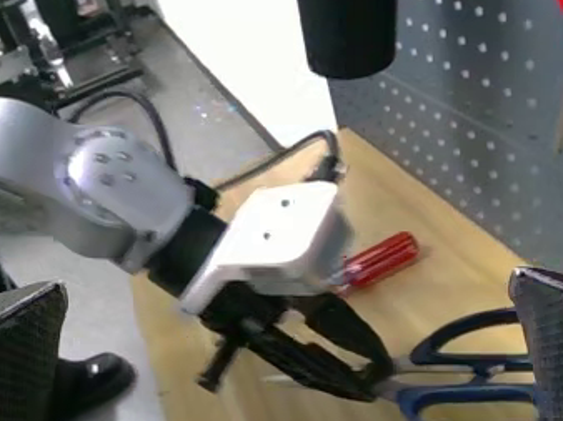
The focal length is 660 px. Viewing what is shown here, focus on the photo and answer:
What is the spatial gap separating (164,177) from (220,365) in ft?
0.374

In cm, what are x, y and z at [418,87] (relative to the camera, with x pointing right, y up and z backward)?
(11.2, 10.0, -55.7)

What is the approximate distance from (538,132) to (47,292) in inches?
15.08

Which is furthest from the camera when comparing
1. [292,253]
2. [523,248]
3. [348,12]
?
[523,248]

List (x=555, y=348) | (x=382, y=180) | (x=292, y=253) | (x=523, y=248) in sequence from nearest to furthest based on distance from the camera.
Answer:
(x=555, y=348), (x=292, y=253), (x=523, y=248), (x=382, y=180)

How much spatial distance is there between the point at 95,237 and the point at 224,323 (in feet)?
0.268

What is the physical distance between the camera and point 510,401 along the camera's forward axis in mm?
394

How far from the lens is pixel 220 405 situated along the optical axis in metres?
0.462

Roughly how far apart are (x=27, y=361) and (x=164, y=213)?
0.257m

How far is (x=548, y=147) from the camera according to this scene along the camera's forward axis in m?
0.418

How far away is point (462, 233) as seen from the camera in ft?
1.802

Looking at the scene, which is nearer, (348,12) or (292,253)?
(292,253)

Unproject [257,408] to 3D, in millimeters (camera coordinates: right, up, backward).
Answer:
(-17, -138, -449)

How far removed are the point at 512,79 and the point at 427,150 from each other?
17.4cm

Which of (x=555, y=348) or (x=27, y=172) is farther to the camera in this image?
(x=27, y=172)

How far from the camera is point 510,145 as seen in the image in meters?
0.456

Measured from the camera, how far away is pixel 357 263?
535 millimetres

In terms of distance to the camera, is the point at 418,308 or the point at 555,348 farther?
the point at 418,308

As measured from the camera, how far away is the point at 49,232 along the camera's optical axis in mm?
338

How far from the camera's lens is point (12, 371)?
0.254 ft

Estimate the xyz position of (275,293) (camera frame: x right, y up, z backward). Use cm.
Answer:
(-0.3, -4.2, -32.7)

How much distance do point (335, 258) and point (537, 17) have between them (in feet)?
0.599

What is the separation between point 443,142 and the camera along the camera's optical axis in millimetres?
553
